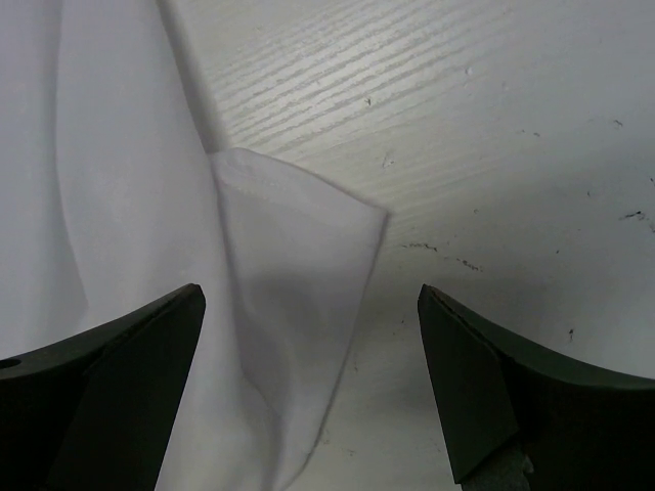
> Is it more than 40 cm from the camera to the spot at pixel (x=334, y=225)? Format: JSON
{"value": false}
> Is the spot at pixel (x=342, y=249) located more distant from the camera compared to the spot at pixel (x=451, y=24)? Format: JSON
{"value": true}
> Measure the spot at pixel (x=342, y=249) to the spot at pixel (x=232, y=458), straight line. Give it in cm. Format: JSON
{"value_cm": 14.3}
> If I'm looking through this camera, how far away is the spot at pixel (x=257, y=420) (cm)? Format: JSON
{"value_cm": 22.0}
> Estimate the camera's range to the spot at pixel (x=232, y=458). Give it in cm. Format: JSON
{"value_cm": 23.0}
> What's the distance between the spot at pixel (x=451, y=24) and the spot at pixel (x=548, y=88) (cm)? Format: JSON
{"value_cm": 4.5}
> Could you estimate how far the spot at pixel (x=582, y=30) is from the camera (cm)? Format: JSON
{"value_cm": 14.5}
